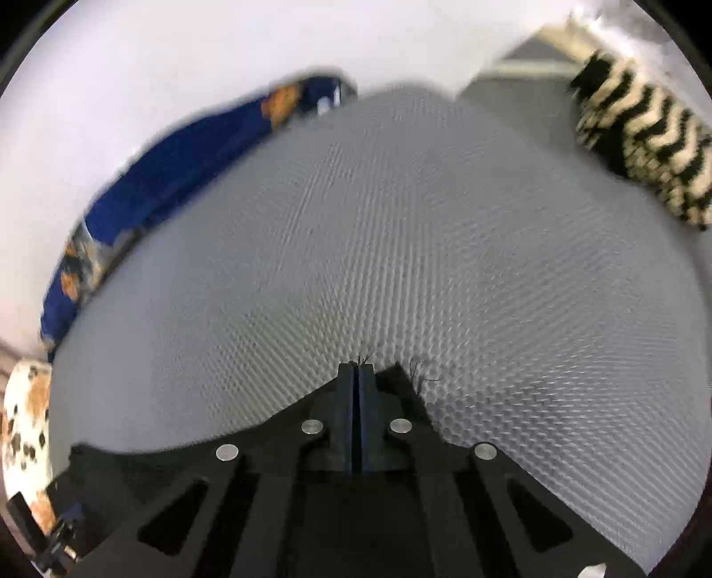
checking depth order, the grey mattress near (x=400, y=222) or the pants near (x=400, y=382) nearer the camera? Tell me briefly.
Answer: That's the pants.
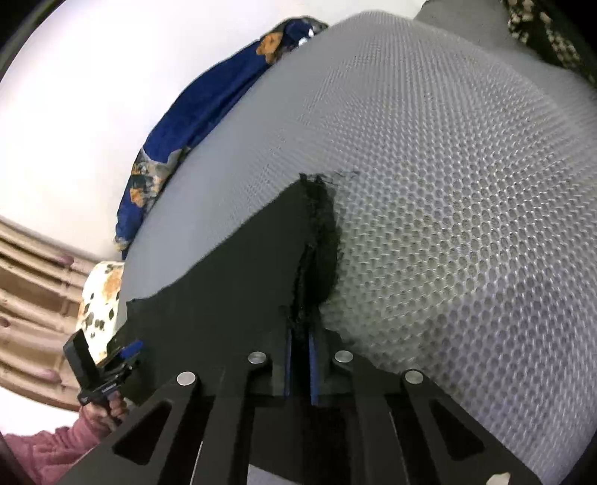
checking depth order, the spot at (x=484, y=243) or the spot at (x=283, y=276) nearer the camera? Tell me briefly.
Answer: That's the spot at (x=484, y=243).
